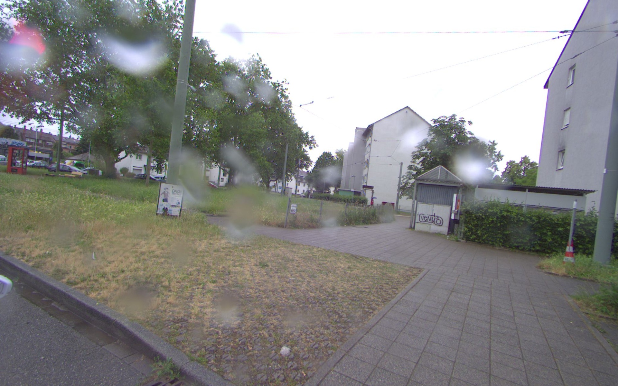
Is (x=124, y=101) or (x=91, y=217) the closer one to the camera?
(x=91, y=217)

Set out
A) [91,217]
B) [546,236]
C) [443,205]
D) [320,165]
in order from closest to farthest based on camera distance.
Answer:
[91,217]
[546,236]
[443,205]
[320,165]

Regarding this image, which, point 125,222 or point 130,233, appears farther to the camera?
point 125,222

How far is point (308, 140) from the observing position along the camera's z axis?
1881 inches

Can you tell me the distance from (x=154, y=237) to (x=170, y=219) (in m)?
1.74

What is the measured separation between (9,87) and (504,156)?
7572cm

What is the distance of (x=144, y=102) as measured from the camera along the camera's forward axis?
21.2m

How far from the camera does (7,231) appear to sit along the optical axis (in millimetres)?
5913

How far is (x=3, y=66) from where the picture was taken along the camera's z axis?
23161mm

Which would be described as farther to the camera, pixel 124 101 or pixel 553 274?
pixel 124 101

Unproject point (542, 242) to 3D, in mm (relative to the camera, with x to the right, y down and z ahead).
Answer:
(8243, 1387, 11266)

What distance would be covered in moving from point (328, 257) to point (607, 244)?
713cm

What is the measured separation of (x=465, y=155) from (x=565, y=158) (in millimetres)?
15660

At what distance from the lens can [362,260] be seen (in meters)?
7.53

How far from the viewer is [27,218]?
665cm

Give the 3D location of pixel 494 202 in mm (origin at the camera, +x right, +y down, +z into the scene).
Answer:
(7380, 16, 12762)

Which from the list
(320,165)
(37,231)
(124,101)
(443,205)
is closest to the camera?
(37,231)

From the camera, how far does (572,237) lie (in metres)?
10.9

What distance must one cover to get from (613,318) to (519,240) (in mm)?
7245

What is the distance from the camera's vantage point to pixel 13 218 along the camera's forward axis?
647 cm

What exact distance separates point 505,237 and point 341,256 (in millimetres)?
7737

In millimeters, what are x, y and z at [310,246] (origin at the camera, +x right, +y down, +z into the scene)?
(-12, 1154, 8545)

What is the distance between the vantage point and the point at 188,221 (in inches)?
365
